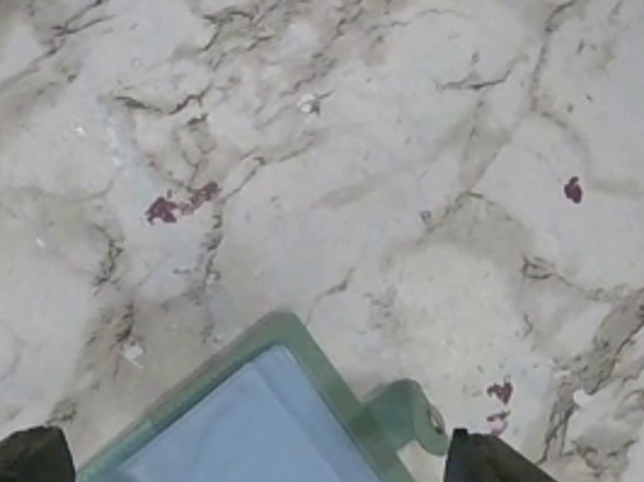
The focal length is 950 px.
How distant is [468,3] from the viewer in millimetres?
348

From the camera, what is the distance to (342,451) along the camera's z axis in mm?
310

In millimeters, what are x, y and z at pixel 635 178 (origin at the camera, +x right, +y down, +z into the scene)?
(118, -23, 366)

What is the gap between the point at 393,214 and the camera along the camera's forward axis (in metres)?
0.332

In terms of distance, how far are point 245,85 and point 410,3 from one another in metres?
0.068

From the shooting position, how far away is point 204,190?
1.018 ft

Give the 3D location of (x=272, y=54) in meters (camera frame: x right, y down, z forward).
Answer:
(-0.017, -0.061, 0.322)

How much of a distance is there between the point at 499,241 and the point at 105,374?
14.7cm

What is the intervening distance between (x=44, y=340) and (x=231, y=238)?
0.068 metres

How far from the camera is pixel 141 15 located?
0.308m

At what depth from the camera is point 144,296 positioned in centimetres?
30.1

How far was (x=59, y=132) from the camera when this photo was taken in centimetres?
29.7

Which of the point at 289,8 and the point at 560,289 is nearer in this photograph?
the point at 289,8

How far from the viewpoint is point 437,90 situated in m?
0.341

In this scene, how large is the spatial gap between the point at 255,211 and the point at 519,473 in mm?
206

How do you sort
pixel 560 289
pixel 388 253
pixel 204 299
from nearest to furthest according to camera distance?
pixel 204 299 < pixel 388 253 < pixel 560 289

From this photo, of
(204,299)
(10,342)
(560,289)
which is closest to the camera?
(10,342)

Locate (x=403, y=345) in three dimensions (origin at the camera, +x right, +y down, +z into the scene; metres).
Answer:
(0.028, 0.036, 0.329)

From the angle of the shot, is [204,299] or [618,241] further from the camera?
[618,241]

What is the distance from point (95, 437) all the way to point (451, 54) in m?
0.180

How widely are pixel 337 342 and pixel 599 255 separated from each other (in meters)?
0.109

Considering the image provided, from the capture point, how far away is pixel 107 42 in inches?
11.98

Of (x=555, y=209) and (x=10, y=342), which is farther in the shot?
(x=555, y=209)
